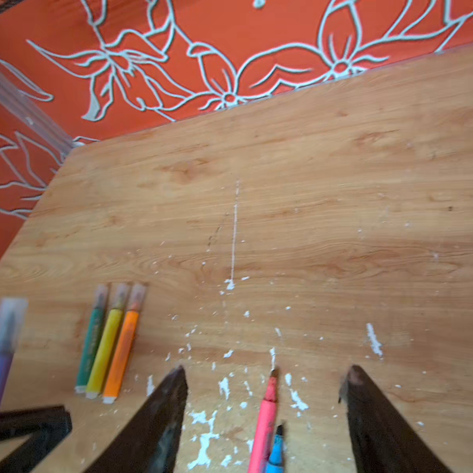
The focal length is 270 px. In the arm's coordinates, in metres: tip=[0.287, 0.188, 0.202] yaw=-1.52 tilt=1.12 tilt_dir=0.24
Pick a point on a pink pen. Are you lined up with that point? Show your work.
Pink pen: pixel (268, 411)
Where the gripper would land if lowered vertically: (340, 409)
Offset right in the picture: about -0.064 m
Offset up in the picture: about -0.001 m
Picture right, in the arm's axes = (cos(yaw), sin(yaw)) = (cos(-1.52), sin(-1.52)) = (0.051, -0.999)
Picture up, in the arm's axes = (-sin(yaw), cos(yaw)) = (0.999, 0.051)
Move = offset right * picture right + offset up * picture up = -0.064 * (0.051, -0.999) + (-0.001) * (0.999, 0.051) = (-0.004, 0.064) m
New position = tip + move = (0.287, 0.188) + (-0.004, 0.064) = (0.283, 0.252) m
Distance to move = sqrt((-0.004)^2 + 0.064^2) = 0.064 m
Lined up (within 0.02 m)? 0.064 >= 0.02, so no
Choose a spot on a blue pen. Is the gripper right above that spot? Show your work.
Blue pen: pixel (5, 336)
Where the gripper would land if lowered vertically: (340, 409)
Offset right in the picture: about -0.203 m
Offset up in the picture: about 0.038 m
Picture right, in the arm's axes = (cos(yaw), sin(yaw)) = (cos(-1.52), sin(-1.52)) = (0.051, -0.999)
Picture up, in the arm's axes = (-sin(yaw), cos(yaw)) = (0.999, 0.051)
Move = offset right * picture right + offset up * picture up = -0.203 * (0.051, -0.999) + 0.038 * (0.999, 0.051) = (0.028, 0.205) m
New position = tip + move = (0.287, 0.188) + (0.028, 0.205) = (0.315, 0.393) m
Distance to move = sqrt(0.028^2 + 0.205^2) = 0.207 m
Lined up (within 0.02 m)? 0.207 >= 0.02, so no
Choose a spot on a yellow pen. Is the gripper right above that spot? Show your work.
Yellow pen: pixel (102, 360)
Where the gripper would land if lowered vertically: (340, 409)
Offset right in the picture: about -0.285 m
Offset up in the picture: about 0.056 m
Picture right, in the arm's axes = (cos(yaw), sin(yaw)) = (cos(-1.52), sin(-1.52)) = (0.051, -0.999)
Picture up, in the arm's axes = (-sin(yaw), cos(yaw)) = (0.999, 0.051)
Move = offset right * picture right + offset up * picture up = -0.285 * (0.051, -0.999) + 0.056 * (0.999, 0.051) = (0.041, 0.288) m
New position = tip + move = (0.287, 0.188) + (0.041, 0.288) = (0.328, 0.476) m
Distance to move = sqrt(0.041^2 + 0.288^2) = 0.291 m
Lined up (within 0.02 m)? 0.291 >= 0.02, so no
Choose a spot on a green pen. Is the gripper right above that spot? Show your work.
Green pen: pixel (99, 306)
Where the gripper would land if lowered vertically: (340, 409)
Offset right in the picture: about -0.322 m
Offset up in the picture: about 0.126 m
Picture right, in the arm's axes = (cos(yaw), sin(yaw)) = (cos(-1.52), sin(-1.52)) = (0.051, -0.999)
Picture up, in the arm's axes = (-sin(yaw), cos(yaw)) = (0.999, 0.051)
Move = offset right * picture right + offset up * picture up = -0.322 * (0.051, -0.999) + 0.126 * (0.999, 0.051) = (0.109, 0.328) m
New position = tip + move = (0.287, 0.188) + (0.109, 0.328) = (0.396, 0.516) m
Distance to move = sqrt(0.109^2 + 0.328^2) = 0.346 m
Lined up (within 0.02 m)? 0.346 >= 0.02, so no
